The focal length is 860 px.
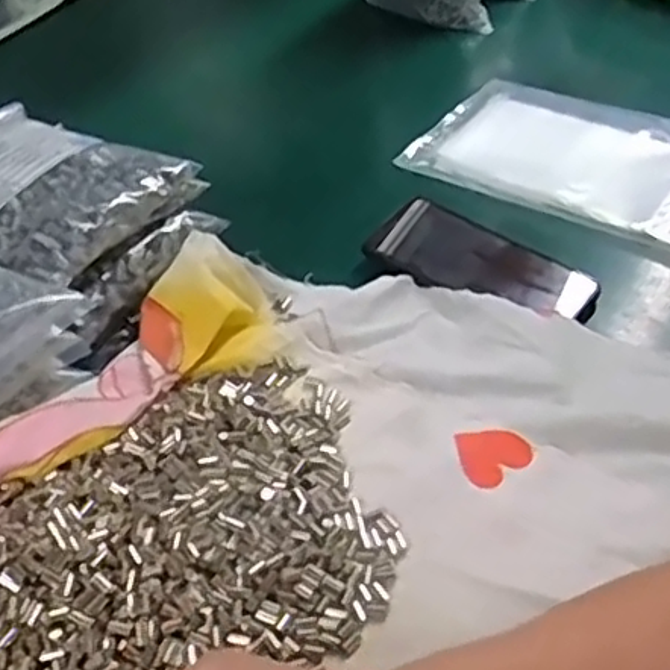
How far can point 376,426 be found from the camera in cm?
52.6

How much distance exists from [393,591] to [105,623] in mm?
139

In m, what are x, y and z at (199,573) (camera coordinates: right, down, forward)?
(-0.066, 0.117, 0.433)

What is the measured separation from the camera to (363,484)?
49.3 cm

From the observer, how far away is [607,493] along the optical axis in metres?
0.48

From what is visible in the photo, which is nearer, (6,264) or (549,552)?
(549,552)

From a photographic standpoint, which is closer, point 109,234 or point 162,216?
point 109,234

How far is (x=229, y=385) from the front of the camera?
540 mm

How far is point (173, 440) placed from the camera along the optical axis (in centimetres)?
49.3

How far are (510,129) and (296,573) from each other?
1.551ft

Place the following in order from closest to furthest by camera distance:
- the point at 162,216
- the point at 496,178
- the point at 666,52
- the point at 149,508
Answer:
the point at 149,508 → the point at 162,216 → the point at 496,178 → the point at 666,52

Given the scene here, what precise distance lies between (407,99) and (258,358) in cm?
47.5

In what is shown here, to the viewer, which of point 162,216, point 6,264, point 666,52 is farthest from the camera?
point 666,52

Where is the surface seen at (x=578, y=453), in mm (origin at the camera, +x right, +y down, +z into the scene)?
(141, 69, 497)

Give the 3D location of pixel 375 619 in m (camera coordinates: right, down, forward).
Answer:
(0.020, 0.140, 0.432)

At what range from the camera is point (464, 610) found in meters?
0.44

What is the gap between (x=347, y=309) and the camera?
59.5 centimetres

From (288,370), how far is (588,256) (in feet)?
0.79

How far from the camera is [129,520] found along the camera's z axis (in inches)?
17.50

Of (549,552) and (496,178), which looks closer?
(549,552)

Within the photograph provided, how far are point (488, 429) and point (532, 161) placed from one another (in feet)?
0.96

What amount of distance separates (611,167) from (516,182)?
0.280 feet

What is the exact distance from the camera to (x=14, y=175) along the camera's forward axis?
1.789 ft
